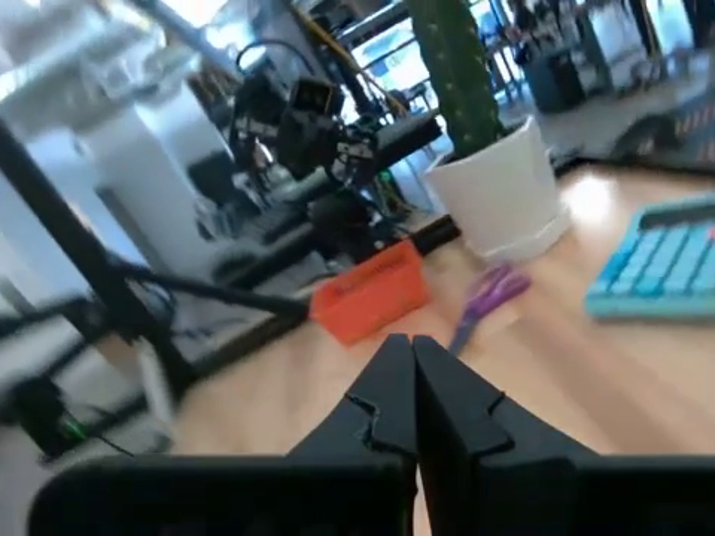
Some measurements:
Camera-to-surface at x=125, y=49 range (feet)? Just the number.

12.4

Along the viewing direction, how far away is the surface at x=523, y=422 (feet)? Just the number.

0.2

In this photo, does the surface at x=88, y=179 lie less than 9.8 feet from the point the shot was taken from? Yes or no?

no

Can you tell how far the surface at x=528, y=85 is from the camera (feet)? Just the number.

13.5

what depth is the surface at x=335, y=85 at
In feet, please. Just the number.

2.0

Estimate the camera's range to the surface at x=136, y=60. In feet, please. Just the number.

12.5

